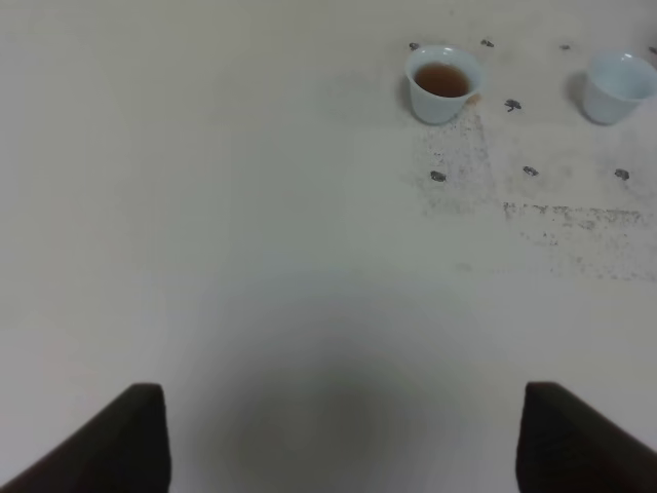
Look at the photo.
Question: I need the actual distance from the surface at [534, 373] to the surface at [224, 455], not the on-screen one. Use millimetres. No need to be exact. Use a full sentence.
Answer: Between the surface at [534, 373] and the surface at [224, 455], the distance is 182 mm.

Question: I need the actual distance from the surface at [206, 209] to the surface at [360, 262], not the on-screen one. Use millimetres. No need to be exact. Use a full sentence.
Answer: Between the surface at [206, 209] and the surface at [360, 262], the distance is 110 mm.

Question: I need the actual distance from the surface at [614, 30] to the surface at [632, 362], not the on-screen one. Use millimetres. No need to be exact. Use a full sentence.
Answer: Between the surface at [614, 30] and the surface at [632, 362], the distance is 333 mm.

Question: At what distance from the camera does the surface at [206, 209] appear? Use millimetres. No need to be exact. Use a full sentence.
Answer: The estimated depth of the surface at [206, 209] from the camera is 417 mm.

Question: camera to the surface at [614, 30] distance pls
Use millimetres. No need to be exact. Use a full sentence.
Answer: From the look of it, the surface at [614, 30] is 565 mm from the camera.

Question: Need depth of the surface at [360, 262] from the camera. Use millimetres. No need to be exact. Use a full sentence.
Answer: The surface at [360, 262] is at a depth of 402 mm.

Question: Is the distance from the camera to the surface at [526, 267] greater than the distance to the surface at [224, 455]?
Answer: Yes.

